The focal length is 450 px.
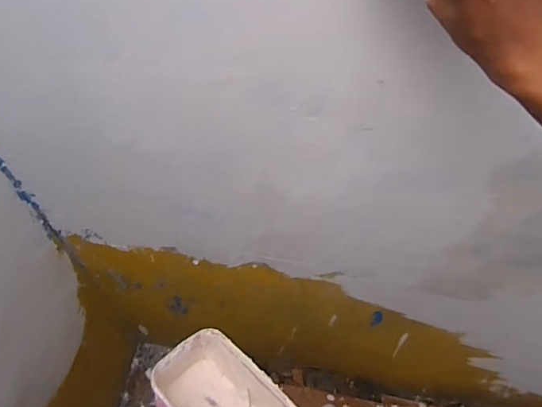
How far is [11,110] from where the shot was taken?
0.677 m

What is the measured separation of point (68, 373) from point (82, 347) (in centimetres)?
6.8

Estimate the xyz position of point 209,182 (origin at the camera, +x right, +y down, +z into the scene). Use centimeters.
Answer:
(-10.0, -3.2, 72.6)

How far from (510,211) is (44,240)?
2.837ft

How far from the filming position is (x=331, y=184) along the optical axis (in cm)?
70.5

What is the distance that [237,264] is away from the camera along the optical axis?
94.2cm

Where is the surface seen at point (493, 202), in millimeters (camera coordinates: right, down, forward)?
(315, 0, 646)

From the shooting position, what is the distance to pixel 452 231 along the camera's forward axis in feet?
2.390

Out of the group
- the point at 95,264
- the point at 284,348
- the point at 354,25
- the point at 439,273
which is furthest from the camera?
the point at 284,348

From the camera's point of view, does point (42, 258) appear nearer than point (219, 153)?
No

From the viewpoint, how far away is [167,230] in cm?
88.7

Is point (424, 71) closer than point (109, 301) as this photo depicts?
Yes

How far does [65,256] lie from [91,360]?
1.061 feet

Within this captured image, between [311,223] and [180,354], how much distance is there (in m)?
0.345

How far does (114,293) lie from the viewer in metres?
1.172

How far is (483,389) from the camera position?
4.428 feet

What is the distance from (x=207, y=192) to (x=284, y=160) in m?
0.161

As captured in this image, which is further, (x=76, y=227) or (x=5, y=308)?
(x=76, y=227)

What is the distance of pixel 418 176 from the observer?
657mm

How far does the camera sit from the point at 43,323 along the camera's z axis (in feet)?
3.168

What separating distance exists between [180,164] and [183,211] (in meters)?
0.122

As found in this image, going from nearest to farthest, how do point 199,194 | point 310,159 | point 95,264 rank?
point 310,159 → point 199,194 → point 95,264

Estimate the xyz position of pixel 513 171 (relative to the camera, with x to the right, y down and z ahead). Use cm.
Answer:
(31.4, -4.0, 59.1)
